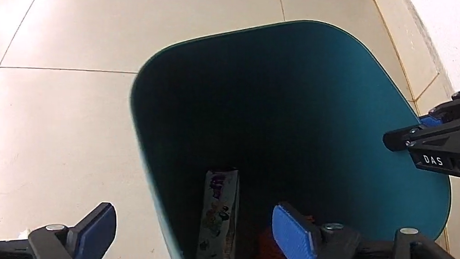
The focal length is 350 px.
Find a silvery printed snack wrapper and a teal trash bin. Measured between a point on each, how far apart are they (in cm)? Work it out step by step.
Silvery printed snack wrapper: pixel (215, 253), depth ≈ 38.0 cm
Teal trash bin: pixel (290, 104), depth ≈ 36.2 cm
Difference in the image plane ≈ 18.8 cm
Depth difference = 38.0 - 36.2 = 1.8 cm
Straight-line distance = sqrt(difference in the image plane^2 + depth difference^2) = sqrt(18.8^2 + 1.8^2) = 18.9 cm
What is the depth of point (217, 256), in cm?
37.8
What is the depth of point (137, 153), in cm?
51.1
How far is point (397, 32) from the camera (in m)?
0.656
